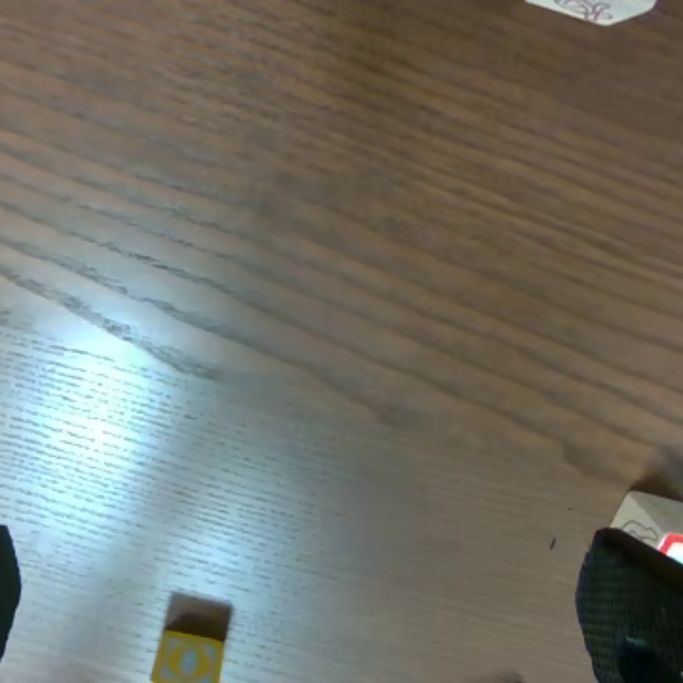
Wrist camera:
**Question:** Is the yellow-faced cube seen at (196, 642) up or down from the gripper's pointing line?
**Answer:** Shift down.

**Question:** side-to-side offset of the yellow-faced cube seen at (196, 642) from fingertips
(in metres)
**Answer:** Around 0.044m to the left.

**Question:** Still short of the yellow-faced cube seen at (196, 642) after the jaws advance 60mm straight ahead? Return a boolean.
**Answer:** true

